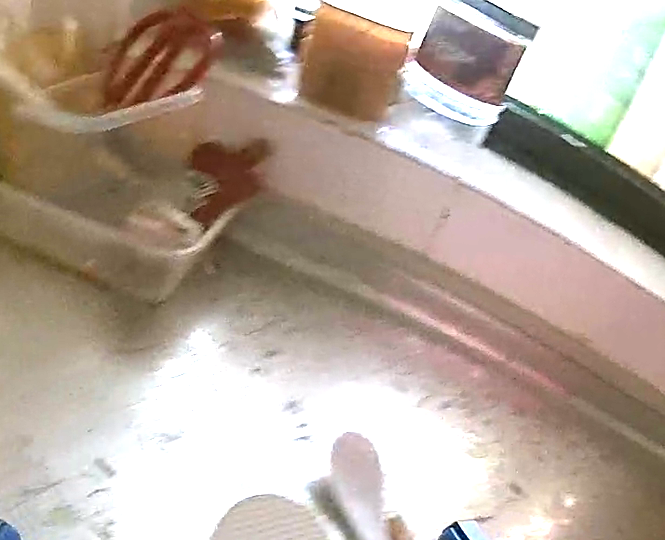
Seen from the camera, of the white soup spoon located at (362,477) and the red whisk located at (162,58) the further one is the red whisk.
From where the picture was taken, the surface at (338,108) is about 43.0 centimetres away.
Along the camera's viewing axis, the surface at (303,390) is 35.8 centimetres out.
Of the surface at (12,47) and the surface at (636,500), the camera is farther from the surface at (636,500).
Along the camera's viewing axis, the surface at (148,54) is 37.3 centimetres out.
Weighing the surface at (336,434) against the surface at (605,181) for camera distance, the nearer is the surface at (336,434).
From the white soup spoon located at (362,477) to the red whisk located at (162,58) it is 30.3 centimetres.
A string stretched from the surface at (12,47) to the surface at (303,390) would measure 31.5 centimetres.
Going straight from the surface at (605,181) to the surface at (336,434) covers 34.5 centimetres.
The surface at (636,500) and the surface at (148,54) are 50.7 centimetres apart.
